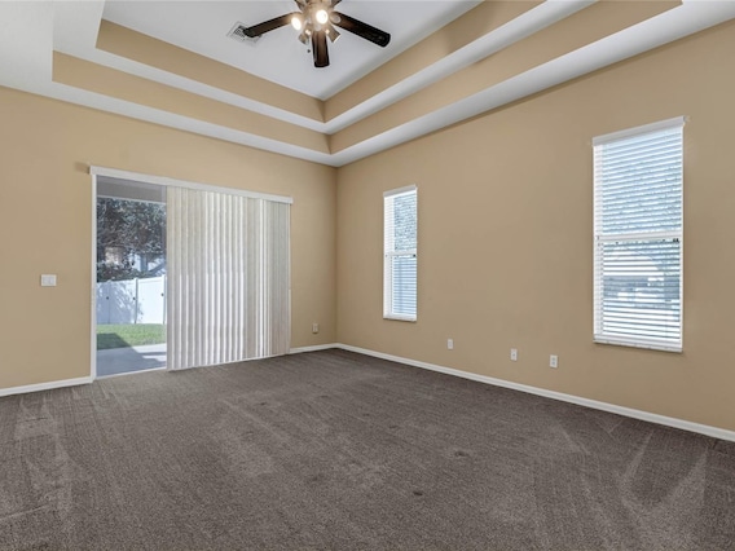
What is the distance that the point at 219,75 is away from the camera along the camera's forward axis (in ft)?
14.6

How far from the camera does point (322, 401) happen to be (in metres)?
3.72

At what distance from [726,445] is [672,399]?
0.43 meters

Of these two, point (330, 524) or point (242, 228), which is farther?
point (242, 228)

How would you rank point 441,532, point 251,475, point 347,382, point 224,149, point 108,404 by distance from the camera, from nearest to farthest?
point 441,532, point 251,475, point 108,404, point 347,382, point 224,149

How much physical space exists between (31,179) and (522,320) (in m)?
5.26

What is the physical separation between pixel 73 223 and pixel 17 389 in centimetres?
177

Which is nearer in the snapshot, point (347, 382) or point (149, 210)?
point (347, 382)

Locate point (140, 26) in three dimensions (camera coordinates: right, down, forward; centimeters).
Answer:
(-217, -239, 382)

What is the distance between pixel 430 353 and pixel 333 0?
3.87 meters

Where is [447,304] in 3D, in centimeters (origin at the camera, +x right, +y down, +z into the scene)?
(100, 36, 479)

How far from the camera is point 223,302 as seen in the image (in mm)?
5411

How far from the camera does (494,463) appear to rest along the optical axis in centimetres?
243

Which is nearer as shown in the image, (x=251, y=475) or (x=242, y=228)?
(x=251, y=475)

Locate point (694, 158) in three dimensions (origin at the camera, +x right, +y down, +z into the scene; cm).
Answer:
(250, -89, 287)

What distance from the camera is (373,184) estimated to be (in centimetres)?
589

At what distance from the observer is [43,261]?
13.8ft

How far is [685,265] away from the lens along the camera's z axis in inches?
115

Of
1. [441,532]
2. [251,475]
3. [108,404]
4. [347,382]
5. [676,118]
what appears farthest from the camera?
[347,382]

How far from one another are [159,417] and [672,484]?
3.69 metres

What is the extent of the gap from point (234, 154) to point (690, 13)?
501cm

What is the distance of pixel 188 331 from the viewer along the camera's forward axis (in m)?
5.11

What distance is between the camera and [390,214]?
5.70 metres
